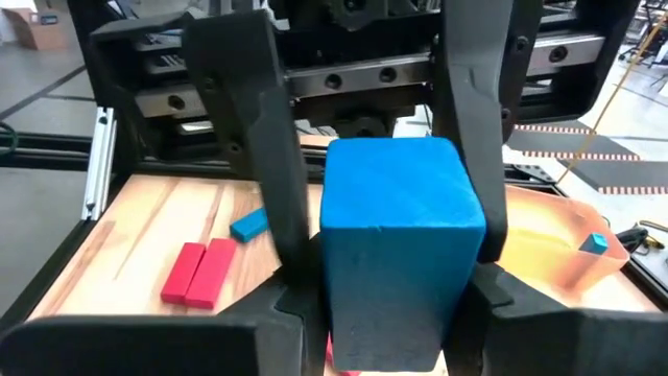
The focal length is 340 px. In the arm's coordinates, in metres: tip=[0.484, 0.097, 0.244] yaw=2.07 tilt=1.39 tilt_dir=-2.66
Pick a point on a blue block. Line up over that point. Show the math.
Blue block: pixel (402, 218)
Spot straight below the gripper: below the picture
Gap right in the picture ~ -0.003 m
Gap up in the picture ~ -0.035 m, ignoring height (the point only appears above the landing spot because of the viewpoint)
Picture right, in the arm's axes = (cos(yaw), sin(yaw)) = (cos(2.07), sin(2.07)) = (-0.479, 0.878)
Picture up, in the arm's axes = (-sin(yaw), cos(yaw)) = (-0.878, -0.479)
Move = gap right * picture right + gap up * picture up = -0.003 * (-0.479, 0.878) + (-0.035) * (-0.878, -0.479) = (0.032, 0.014) m
Goal = tip + move = (0.484, 0.097) + (0.032, 0.014) = (0.516, 0.111) m
Distance to move = sqrt(0.032**2 + 0.014**2) = 0.035 m
Already lined up (within 0.02 m)? 0.035 >= 0.02, so no
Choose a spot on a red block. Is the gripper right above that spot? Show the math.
Red block: pixel (219, 255)
Spot straight below the gripper: below the picture
Gap right in the picture ~ -0.129 m
Gap up in the picture ~ 0.210 m
Picture right, in the arm's axes = (cos(yaw), sin(yaw)) = (cos(2.07), sin(2.07)) = (-0.479, 0.878)
Picture up, in the arm's axes = (-sin(yaw), cos(yaw)) = (-0.878, -0.479)
Move = gap right * picture right + gap up * picture up = -0.129 * (-0.479, 0.878) + 0.210 * (-0.878, -0.479) = (-0.123, -0.214) m
Goal = tip + move = (0.484, 0.097) + (-0.123, -0.214) = (0.361, -0.117) m
Distance to move = sqrt((-0.123)**2 + (-0.214)**2) = 0.247 m
Lined up (within 0.02 m)? 0.247 >= 0.02, so no
